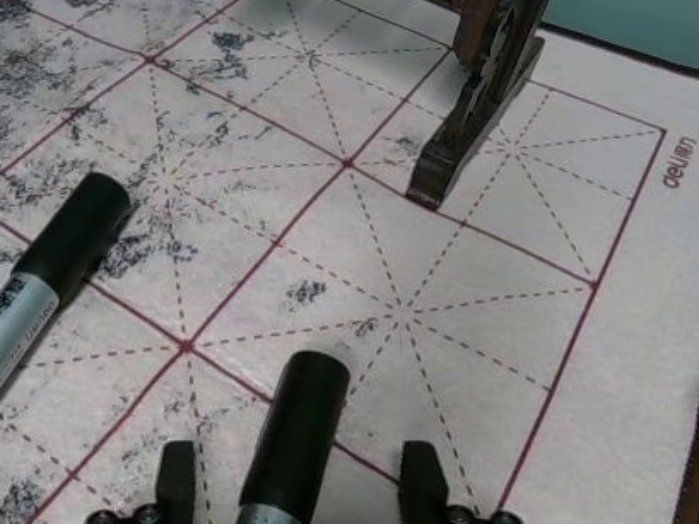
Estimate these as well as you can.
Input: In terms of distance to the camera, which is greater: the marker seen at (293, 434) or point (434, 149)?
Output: point (434, 149)
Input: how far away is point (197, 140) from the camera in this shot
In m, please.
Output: 0.258 m
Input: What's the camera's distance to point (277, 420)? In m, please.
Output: 0.179 m
